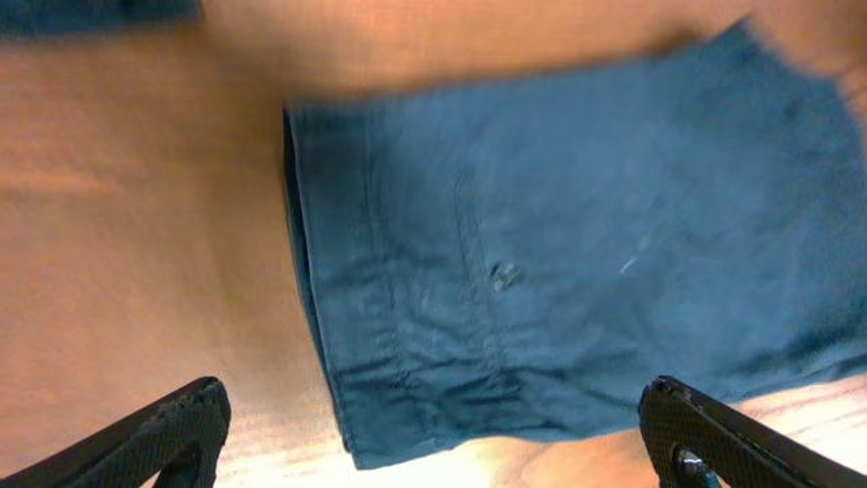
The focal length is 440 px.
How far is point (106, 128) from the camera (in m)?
0.24
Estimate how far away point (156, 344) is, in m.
0.23
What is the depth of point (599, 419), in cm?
27.9
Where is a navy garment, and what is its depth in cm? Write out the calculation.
Pixel: (579, 231)
Endpoints: (554, 75), (621, 429)
Apparent span = √((621 − 554)² + (429 − 75)²) = 360 px
Real span ≈ 23.7 cm
Depth = focal length × real span / apparent span = 440 × 23.7 / 360 = 29.0 cm
